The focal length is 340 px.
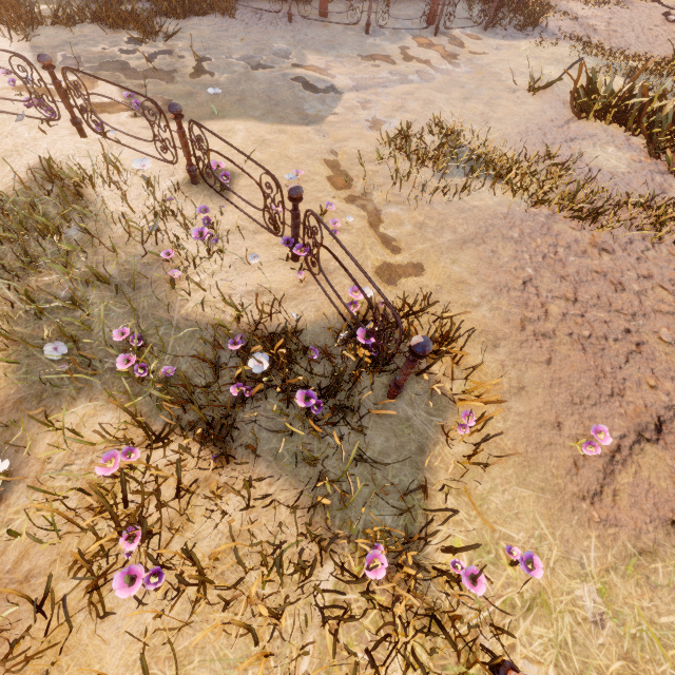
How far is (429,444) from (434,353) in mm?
894

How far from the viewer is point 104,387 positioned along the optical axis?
10.4 feet

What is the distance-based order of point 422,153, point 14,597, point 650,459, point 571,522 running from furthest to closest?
point 422,153
point 650,459
point 571,522
point 14,597

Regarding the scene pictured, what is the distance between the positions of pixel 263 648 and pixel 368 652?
662 millimetres

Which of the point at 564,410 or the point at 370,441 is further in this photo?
the point at 564,410

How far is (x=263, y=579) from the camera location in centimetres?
217

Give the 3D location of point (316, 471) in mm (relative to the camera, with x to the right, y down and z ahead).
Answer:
(-172, 1123, 2818)

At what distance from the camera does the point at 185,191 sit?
458cm

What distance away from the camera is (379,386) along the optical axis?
3297 millimetres

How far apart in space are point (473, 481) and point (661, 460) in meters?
1.87

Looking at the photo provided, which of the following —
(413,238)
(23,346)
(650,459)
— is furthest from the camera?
(413,238)

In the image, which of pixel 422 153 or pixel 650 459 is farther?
pixel 422 153

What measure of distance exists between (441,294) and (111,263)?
3881mm

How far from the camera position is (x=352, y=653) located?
205 cm

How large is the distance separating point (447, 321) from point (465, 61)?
341 inches

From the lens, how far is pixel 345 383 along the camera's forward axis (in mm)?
3285

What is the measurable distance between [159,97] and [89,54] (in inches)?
85.0

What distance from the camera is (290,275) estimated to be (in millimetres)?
3939

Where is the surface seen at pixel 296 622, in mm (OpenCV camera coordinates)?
(-273, 1917, 2268)

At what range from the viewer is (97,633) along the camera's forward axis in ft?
7.27

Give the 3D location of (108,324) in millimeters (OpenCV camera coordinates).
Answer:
(-2415, -139, 3553)

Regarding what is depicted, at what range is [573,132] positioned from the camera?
6.62 meters
